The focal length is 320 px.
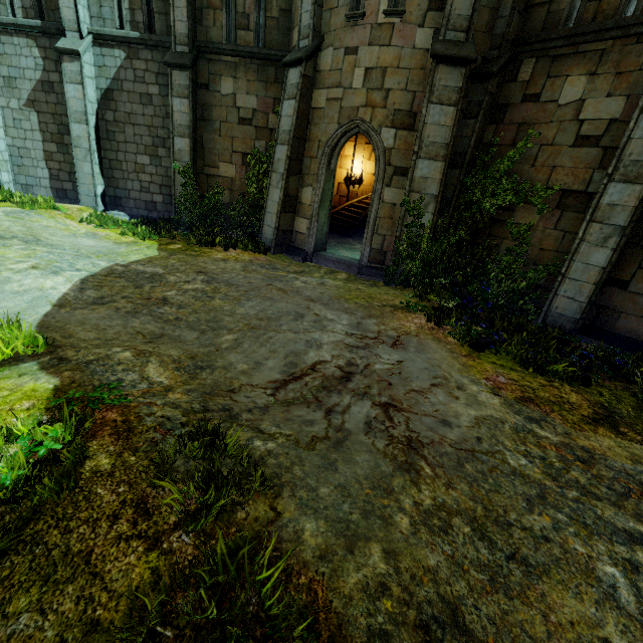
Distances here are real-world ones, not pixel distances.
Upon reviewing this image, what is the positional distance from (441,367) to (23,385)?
5123 mm

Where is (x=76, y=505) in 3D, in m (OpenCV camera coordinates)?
(-1.59, 1.20, 2.09)

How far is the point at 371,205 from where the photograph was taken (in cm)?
905

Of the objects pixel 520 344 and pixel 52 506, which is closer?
pixel 52 506

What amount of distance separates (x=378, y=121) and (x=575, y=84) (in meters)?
4.23

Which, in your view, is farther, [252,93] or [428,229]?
[252,93]

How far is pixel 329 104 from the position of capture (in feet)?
29.5

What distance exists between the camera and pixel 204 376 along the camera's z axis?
13.3 feet

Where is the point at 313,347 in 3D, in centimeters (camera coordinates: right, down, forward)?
(-12, 41, 514)

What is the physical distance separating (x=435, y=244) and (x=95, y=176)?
12.0 meters

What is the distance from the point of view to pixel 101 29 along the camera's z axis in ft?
34.1

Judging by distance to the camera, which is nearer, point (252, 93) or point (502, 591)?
point (502, 591)

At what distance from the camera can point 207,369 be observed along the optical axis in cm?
420

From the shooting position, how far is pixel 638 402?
480 centimetres

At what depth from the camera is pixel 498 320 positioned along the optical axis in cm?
677

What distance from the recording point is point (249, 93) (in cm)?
1080

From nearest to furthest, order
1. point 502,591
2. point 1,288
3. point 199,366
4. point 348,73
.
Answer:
point 502,591 → point 199,366 → point 1,288 → point 348,73

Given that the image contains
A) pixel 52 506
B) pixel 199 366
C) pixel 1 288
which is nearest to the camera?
pixel 52 506

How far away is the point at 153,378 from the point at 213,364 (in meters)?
0.80

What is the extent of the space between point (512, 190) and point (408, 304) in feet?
13.2

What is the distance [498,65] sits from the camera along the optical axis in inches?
290

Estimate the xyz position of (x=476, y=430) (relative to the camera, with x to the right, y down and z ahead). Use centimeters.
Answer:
(184, 129, 381)

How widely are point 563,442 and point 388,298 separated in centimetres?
456
